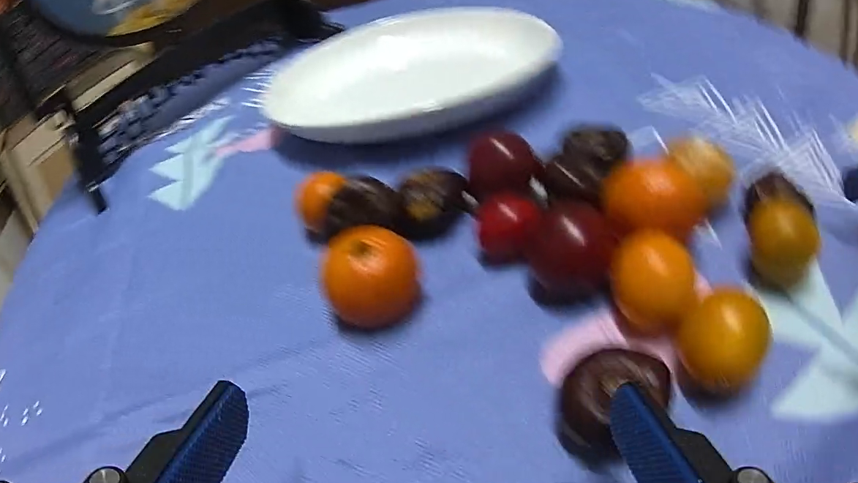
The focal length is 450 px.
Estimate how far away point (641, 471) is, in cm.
9.0
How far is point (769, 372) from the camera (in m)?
0.13
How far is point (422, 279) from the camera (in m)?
0.21
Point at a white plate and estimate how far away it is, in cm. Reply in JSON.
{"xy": [424, 72], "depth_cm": 38.2}
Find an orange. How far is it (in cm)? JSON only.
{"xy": [371, 266], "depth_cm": 18.0}
